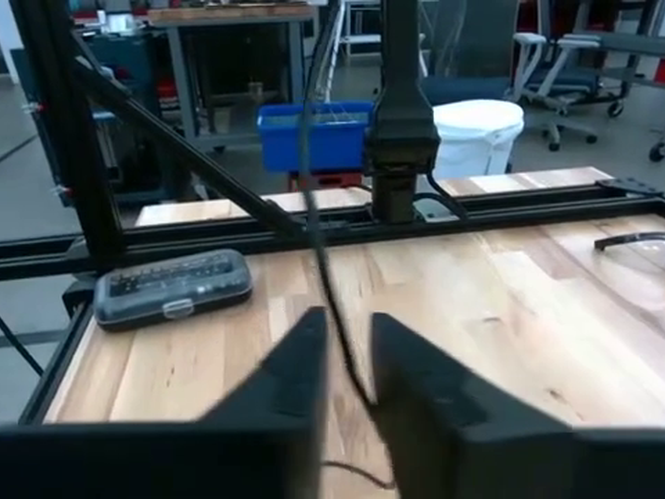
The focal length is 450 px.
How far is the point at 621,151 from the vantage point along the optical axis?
3.18 metres

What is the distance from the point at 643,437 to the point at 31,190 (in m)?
3.36

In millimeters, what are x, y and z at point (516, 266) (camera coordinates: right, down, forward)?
(207, 20, 519)

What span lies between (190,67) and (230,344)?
7.095ft

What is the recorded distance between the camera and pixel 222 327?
432mm

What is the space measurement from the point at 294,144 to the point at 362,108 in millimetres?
432

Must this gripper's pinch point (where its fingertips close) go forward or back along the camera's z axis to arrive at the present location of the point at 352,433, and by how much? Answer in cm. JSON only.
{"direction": "forward", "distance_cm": 21.7}

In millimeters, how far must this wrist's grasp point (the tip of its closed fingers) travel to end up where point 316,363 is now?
35

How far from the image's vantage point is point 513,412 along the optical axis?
6.2 cm

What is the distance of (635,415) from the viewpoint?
1.117 ft

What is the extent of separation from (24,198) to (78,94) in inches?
108.39

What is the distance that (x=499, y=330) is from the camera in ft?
1.39

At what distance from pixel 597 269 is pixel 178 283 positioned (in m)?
0.46

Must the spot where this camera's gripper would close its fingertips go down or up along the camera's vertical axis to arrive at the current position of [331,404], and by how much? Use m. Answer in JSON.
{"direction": "down", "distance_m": 0.102}

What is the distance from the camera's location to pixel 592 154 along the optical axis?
3.15 metres

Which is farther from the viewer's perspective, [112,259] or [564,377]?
[112,259]

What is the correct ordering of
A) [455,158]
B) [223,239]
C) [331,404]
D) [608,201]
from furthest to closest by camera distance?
[455,158], [608,201], [223,239], [331,404]

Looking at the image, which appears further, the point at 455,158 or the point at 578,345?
the point at 455,158

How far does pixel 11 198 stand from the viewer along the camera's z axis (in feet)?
8.66

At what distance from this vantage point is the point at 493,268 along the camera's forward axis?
517 millimetres

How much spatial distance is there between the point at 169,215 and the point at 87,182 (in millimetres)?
178

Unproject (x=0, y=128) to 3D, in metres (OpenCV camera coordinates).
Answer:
(-3.167, -1.157, 4.074)

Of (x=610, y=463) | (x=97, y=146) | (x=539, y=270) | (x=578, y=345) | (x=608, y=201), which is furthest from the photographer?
(x=608, y=201)

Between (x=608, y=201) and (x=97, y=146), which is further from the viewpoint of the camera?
(x=608, y=201)

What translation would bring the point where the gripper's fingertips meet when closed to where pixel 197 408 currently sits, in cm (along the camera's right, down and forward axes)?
(-11.1, 10.6, 23.7)

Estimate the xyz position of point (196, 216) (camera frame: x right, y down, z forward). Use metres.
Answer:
(-0.201, -0.048, 0.648)

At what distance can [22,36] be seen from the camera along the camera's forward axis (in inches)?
15.68
